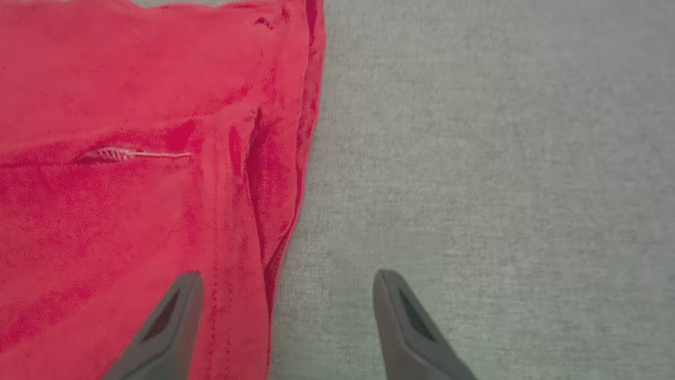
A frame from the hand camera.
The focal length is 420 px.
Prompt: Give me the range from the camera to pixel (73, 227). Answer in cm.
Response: about 15.3 cm

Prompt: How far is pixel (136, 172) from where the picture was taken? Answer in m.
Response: about 0.165 m

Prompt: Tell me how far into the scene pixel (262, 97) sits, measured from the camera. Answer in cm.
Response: about 18.5 cm

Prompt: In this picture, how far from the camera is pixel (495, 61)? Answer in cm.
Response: about 22.2 cm

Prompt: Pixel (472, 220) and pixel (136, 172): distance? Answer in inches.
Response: about 5.4 in

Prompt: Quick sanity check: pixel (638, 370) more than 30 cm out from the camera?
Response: no

